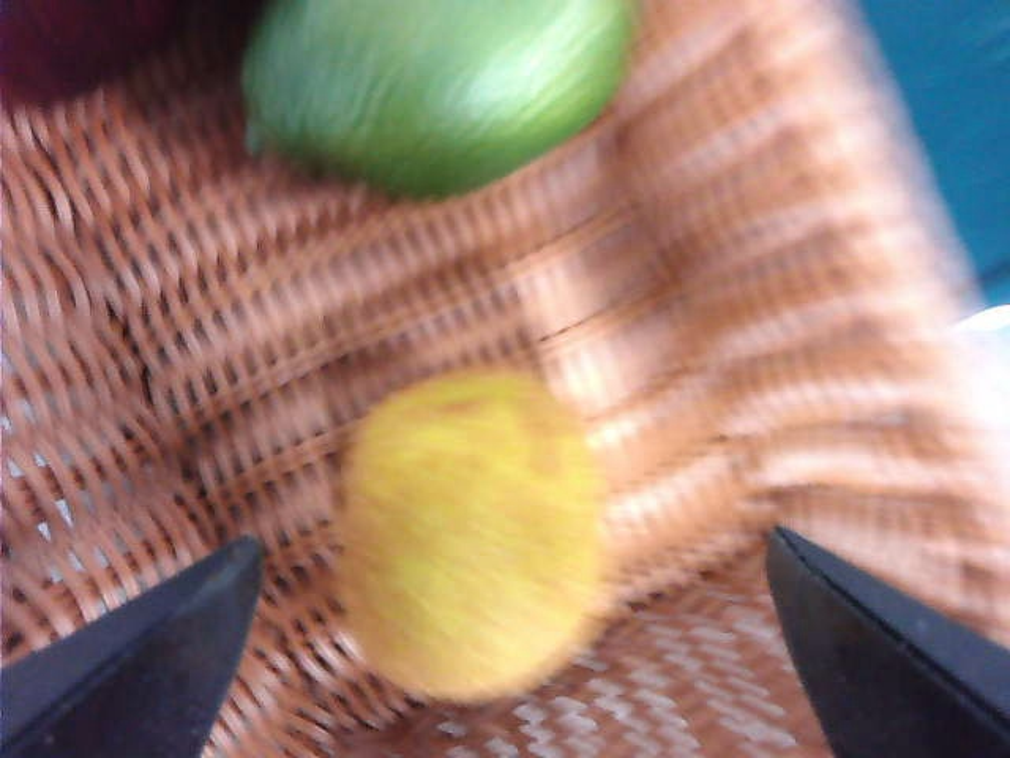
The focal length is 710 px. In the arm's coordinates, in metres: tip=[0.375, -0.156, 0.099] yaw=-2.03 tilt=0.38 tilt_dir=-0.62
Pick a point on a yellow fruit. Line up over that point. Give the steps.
Yellow fruit: pixel (469, 536)
Spot straight below the gripper: (517, 537)
Error right in the image ≈ -0.009 m
Error up in the image ≈ 0.000 m
Image right, in the arm's axes = (cos(yaw), sin(yaw)) = (cos(-2.03), sin(-2.03)) = (-0.443, -0.896)
Image up, in the arm's axes = (-sin(yaw), cos(yaw)) = (0.896, -0.443)
Move = error right * image right + error up * image up = -0.009 * (-0.443, -0.896) + 0.000 * (0.896, -0.443) = (0.004, 0.008) m
Goal = tip + move = (0.375, -0.156) + (0.004, 0.008) = (0.379, -0.148) m
Distance to move = sqrt(0.004^2 + 0.008^2) = 0.009 m
Lined up already (within 0.02 m)? 0.009 < 0.02, so yes
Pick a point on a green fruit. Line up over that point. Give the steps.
Green fruit: pixel (426, 89)
Spot straight below the gripper: (517, 537)
Error right in the image ≈ -0.017 m
Error up in the image ≈ 0.085 m
Image right, in the arm's axes = (cos(yaw), sin(yaw)) = (cos(-2.03), sin(-2.03)) = (-0.443, -0.896)
Image up, in the arm's axes = (-sin(yaw), cos(yaw)) = (0.896, -0.443)
Move = error right * image right + error up * image up = -0.017 * (-0.443, -0.896) + 0.085 * (0.896, -0.443) = (0.084, -0.022) m
Goal = tip + move = (0.375, -0.156) + (0.084, -0.022) = (0.459, -0.178) m
Distance to move = sqrt(0.084^2 + (-0.022)^2) = 0.087 m
Lined up already (within 0.02 m)? 0.087 >= 0.02, so no
